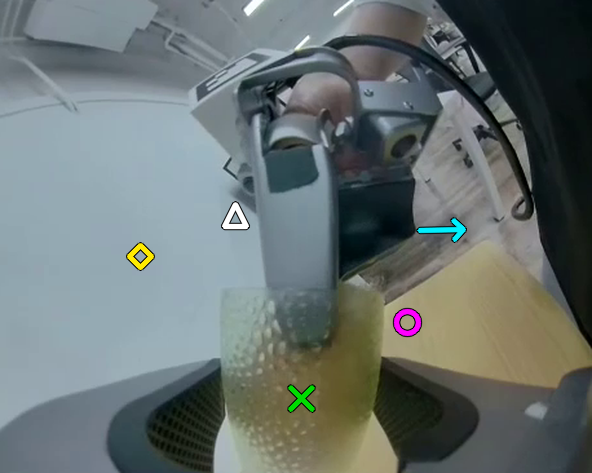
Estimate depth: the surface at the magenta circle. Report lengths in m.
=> 0.269 m.
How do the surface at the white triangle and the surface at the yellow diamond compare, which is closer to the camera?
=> The surface at the yellow diamond.
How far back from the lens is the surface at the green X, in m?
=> 0.050 m.
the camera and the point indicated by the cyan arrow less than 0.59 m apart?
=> No.
